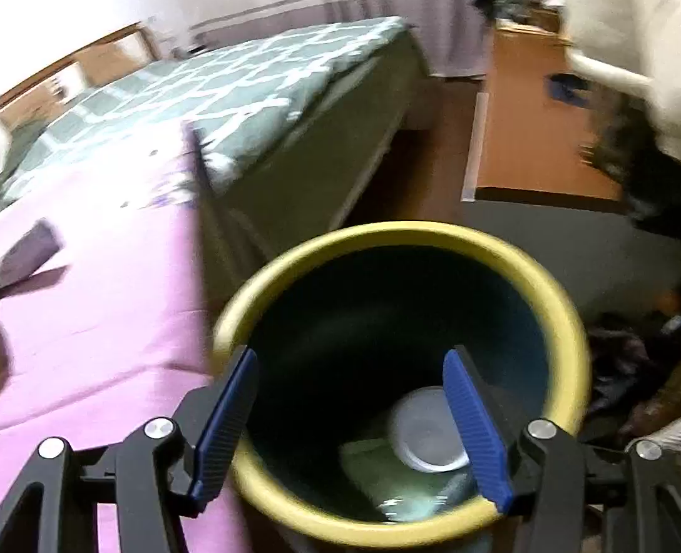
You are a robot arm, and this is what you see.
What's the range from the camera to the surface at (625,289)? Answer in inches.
20.4 in
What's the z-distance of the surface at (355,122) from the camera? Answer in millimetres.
1155 mm
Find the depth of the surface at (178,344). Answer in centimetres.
19.7 cm
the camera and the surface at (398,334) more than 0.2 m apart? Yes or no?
Yes
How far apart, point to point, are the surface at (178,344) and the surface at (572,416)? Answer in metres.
0.211 m
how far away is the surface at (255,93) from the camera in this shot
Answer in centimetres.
103.6 cm
